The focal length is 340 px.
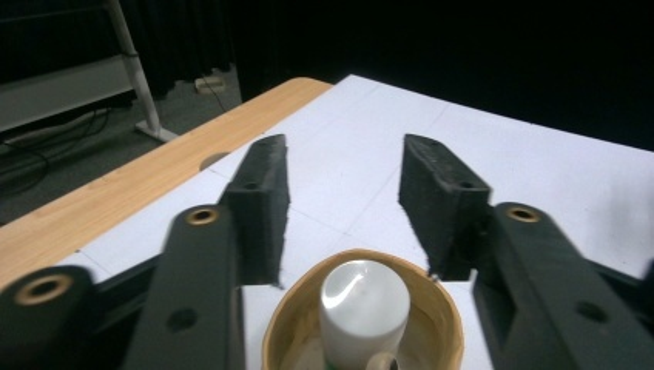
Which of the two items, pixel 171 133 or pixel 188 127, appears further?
pixel 188 127

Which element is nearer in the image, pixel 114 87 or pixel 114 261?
pixel 114 261

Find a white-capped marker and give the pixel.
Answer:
[363,304]

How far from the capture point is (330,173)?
31.8 cm

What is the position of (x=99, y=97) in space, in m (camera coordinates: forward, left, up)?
(1.403, 0.963, 0.371)

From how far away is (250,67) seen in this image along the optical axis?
4.182ft

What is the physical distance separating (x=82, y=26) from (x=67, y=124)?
2.110 feet

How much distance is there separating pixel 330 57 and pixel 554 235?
969mm

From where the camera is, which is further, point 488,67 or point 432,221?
point 488,67

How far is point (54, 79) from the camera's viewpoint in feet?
4.122

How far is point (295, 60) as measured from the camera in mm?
1104

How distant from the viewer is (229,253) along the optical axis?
6.7 centimetres

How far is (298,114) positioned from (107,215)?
225 mm

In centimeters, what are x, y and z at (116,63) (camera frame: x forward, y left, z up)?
(140.2, 89.1, 51.4)

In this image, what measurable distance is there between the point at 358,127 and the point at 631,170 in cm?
28.3

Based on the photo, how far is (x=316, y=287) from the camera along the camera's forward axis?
139 millimetres

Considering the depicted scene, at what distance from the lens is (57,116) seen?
1.590 metres

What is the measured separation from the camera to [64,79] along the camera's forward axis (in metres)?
1.280
